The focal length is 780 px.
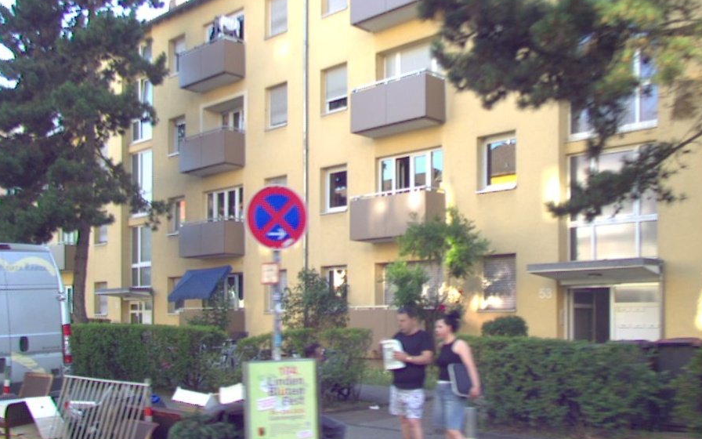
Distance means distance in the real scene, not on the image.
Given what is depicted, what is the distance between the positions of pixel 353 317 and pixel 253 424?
41.2 feet

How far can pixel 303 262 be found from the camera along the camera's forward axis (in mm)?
22783

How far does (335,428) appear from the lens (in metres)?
7.64

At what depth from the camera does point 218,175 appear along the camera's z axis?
25.9 m

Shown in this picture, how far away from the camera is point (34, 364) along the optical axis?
1172 centimetres

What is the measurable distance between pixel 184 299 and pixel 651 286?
14308mm

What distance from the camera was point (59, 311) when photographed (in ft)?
39.6

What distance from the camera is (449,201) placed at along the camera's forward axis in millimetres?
19292

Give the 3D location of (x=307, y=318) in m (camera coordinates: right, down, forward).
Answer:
(-1.24, 2.76, 22.19)

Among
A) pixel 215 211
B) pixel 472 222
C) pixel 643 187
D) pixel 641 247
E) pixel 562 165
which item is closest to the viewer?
pixel 643 187

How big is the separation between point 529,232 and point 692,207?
11.8ft

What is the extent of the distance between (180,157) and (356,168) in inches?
289

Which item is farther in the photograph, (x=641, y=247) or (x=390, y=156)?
(x=390, y=156)

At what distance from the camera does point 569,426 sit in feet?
29.2

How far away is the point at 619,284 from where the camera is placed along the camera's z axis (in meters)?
16.3

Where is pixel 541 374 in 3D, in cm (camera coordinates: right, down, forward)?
(243, 190, 981)

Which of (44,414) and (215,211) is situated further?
(215,211)

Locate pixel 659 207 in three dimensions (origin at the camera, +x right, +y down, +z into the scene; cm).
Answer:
(610, -22, 1567)

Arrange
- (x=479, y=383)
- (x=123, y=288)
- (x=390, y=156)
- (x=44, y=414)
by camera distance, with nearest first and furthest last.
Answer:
(x=479, y=383) < (x=44, y=414) < (x=390, y=156) < (x=123, y=288)

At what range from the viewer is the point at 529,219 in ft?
58.1

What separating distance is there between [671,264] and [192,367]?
945 centimetres

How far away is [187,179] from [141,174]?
407 centimetres

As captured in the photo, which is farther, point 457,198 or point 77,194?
point 77,194
